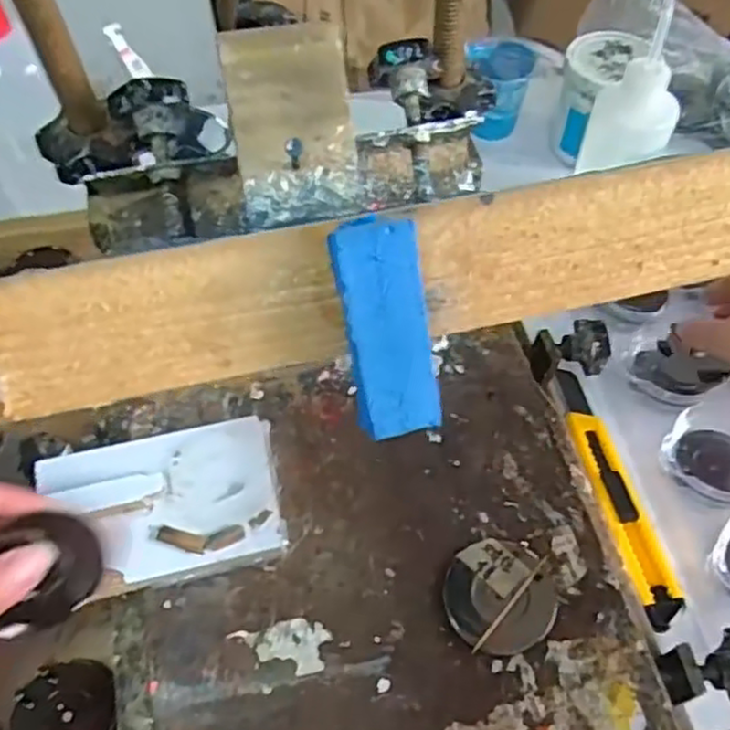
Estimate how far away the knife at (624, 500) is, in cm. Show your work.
Edges: (557, 369), (671, 619)
True size parallel to the image plane ≈ 18.0 cm
Size in pixels = √((671 - 557)² + (619 - 369)²) = 275 px
Focal length ≈ 690 px
Depth = focal length · true size / size in pixels = 690 · 18.0 / 275 = 45.2 cm
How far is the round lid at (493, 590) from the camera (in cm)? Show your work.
Edges: (498, 539), (498, 656)
True size parallel to the image plane ≈ 5.9 cm
Size in pixels = 656 - 539 = 117 px
Depth = focal length · true size / size in pixels = 690 · 5.9 / 117 = 34.8 cm
